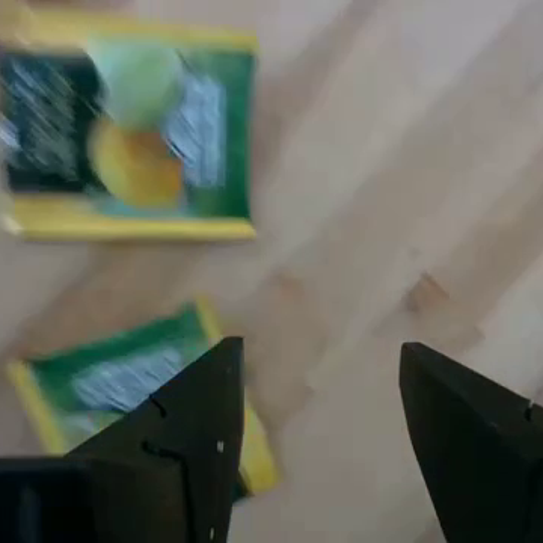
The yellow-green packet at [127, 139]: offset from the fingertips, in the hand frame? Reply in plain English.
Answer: To get to the yellow-green packet at [127, 139]: 62 mm to the left, 43 mm up and 68 mm forward.
